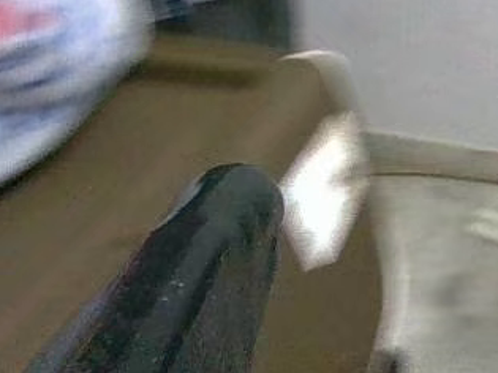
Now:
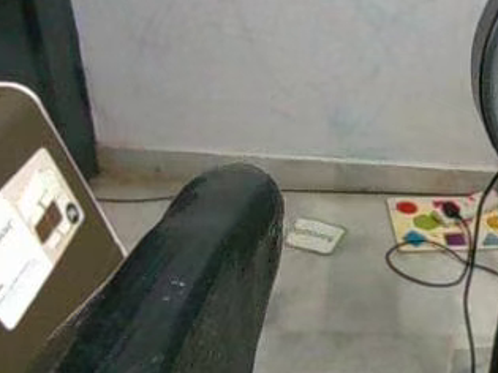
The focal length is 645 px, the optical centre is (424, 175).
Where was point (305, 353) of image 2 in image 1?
[482, 338]
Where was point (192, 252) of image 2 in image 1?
on the gripper
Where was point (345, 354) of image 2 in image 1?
out of view
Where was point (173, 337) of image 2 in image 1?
on the gripper
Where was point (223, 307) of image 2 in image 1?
on the gripper
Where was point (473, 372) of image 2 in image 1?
out of view
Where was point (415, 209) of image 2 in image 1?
out of view
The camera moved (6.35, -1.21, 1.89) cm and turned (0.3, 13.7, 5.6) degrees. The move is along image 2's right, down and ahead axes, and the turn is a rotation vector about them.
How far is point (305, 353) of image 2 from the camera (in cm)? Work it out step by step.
Same point in image 1: (482, 338)
Lens distortion: small
Without the rotation = (482, 338) rotated by (-0.3, -13.7, -5.6) degrees = (343, 343)
Shift in x = 343 − 305 = 38 px
Pixels from centre = 343 − 424 = -81 px
Depth = (focal length × move right − pixels from centre × move ahead) ÷ shift = (645 × 6.35 − (-81) × 1.89) ÷ 38 = (4095.75 − (-153.09)) ÷ 38 = 4248.84 ÷ 38 = 111.8 cm
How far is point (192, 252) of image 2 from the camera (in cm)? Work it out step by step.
Same point in image 1: it moves with the camera, so can't triangulate
Depth ≈ 7.0 cm
